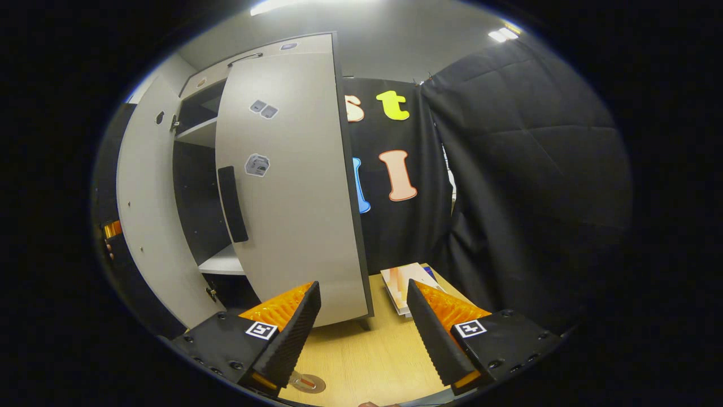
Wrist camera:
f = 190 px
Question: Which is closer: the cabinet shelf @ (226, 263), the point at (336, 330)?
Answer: The cabinet shelf @ (226, 263)

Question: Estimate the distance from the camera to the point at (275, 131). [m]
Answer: About 0.29 m

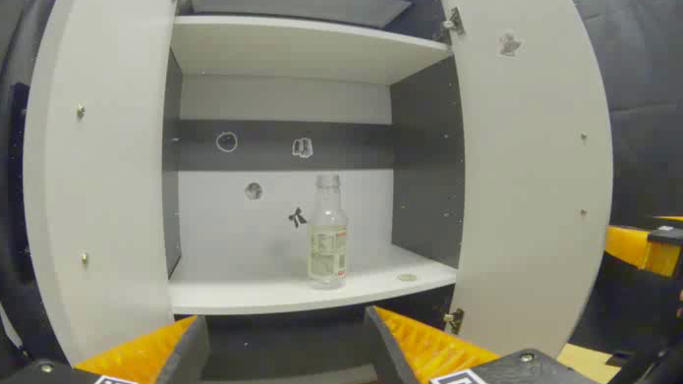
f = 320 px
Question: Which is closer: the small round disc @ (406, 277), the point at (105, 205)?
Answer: The point at (105, 205)

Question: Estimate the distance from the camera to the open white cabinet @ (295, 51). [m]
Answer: About 0.50 m

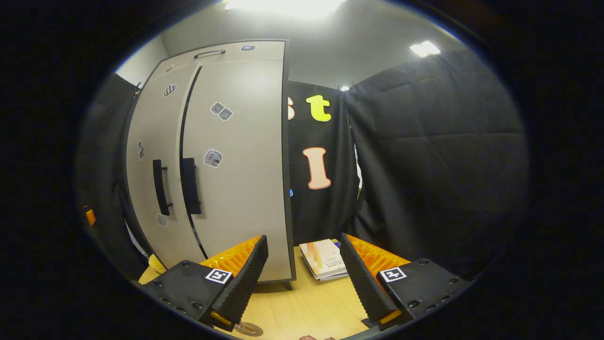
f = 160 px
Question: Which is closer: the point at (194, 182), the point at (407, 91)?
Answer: The point at (194, 182)

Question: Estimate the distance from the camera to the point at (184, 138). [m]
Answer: About 0.25 m

